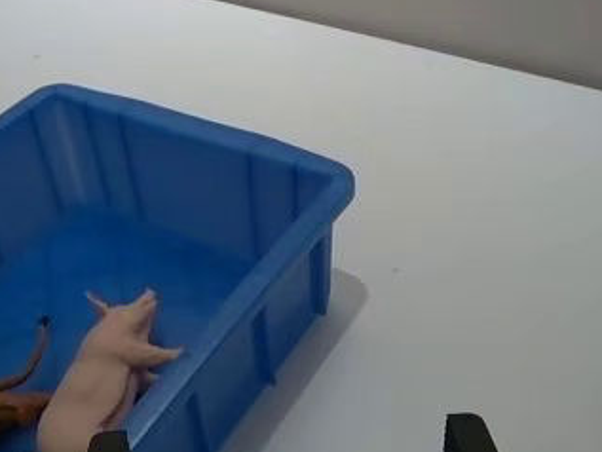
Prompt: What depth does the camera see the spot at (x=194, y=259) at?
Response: 0.380m

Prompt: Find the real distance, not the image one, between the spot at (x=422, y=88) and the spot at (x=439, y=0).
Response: 0.072m

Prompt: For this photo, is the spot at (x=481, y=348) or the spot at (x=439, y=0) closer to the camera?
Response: the spot at (x=481, y=348)

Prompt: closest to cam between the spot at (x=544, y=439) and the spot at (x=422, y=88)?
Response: the spot at (x=544, y=439)

